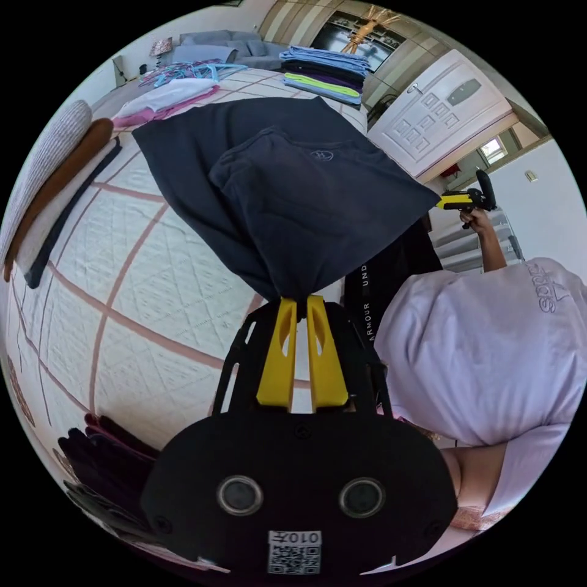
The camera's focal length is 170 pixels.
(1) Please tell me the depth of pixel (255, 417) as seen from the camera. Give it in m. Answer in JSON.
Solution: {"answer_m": 0.051}
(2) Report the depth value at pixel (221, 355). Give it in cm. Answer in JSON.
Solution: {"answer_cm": 24.4}
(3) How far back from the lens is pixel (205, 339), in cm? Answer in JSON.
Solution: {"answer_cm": 24.0}
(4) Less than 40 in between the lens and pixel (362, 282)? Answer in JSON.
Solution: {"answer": true}
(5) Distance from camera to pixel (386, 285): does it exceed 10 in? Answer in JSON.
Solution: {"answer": true}
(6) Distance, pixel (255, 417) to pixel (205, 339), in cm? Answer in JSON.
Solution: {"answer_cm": 22.7}
